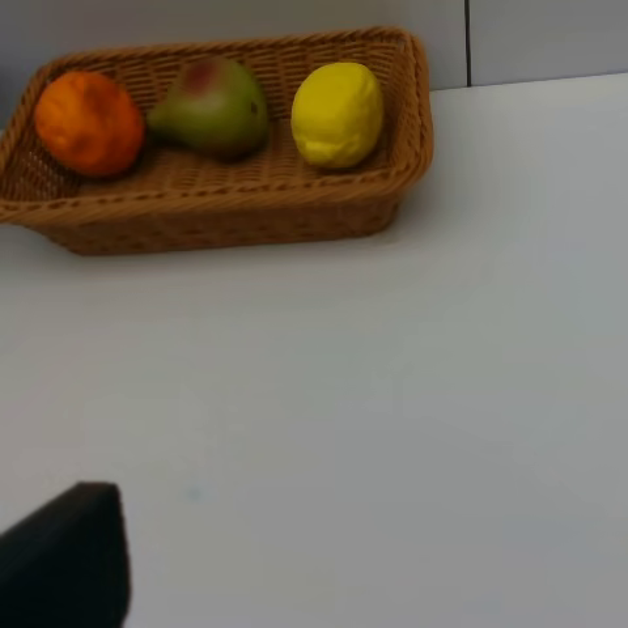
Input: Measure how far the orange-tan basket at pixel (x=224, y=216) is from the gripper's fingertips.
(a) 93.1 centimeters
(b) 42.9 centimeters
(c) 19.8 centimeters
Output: b
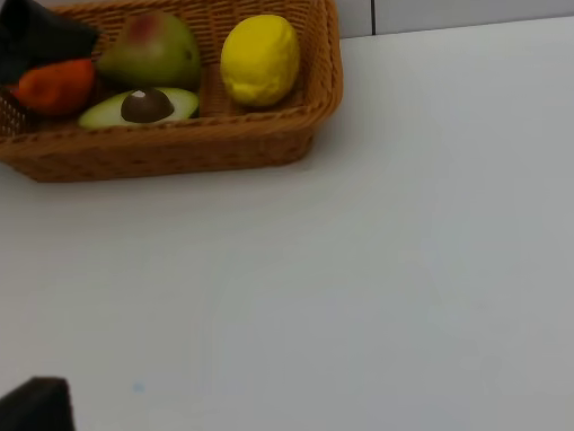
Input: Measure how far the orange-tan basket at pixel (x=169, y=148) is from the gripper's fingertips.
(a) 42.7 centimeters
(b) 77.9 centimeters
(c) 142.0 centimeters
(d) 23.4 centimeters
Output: a
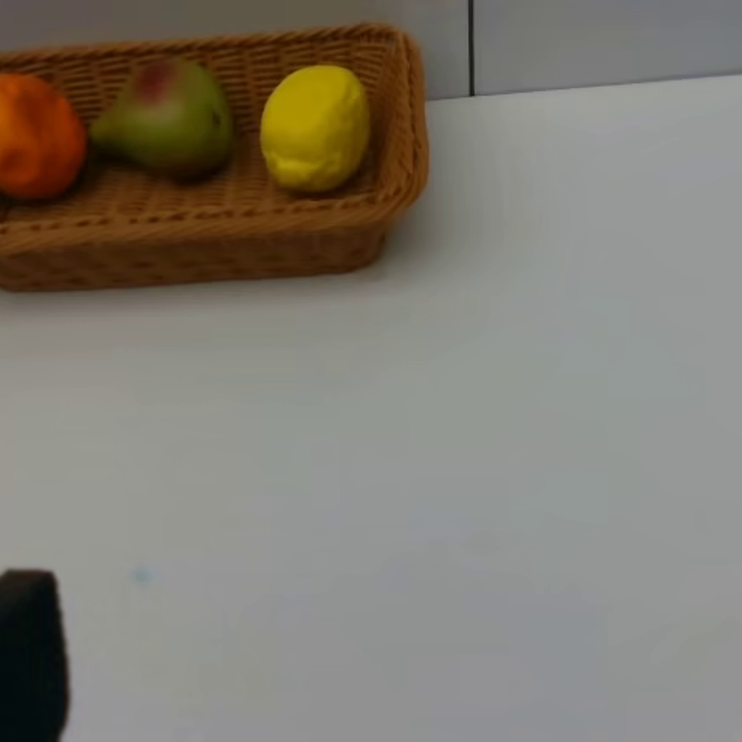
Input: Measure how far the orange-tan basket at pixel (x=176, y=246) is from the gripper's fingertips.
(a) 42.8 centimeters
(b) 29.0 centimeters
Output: a
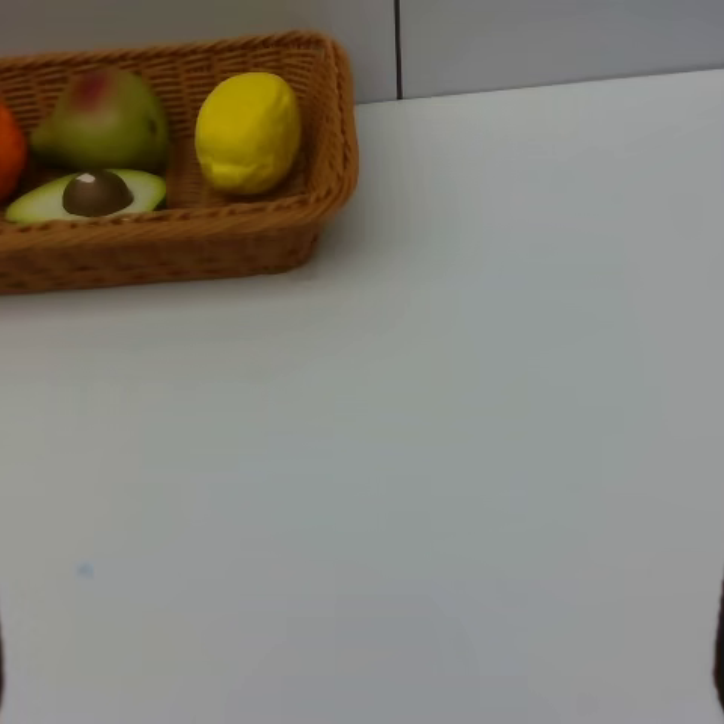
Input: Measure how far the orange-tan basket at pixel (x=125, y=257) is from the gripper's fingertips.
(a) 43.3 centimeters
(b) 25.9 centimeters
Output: a
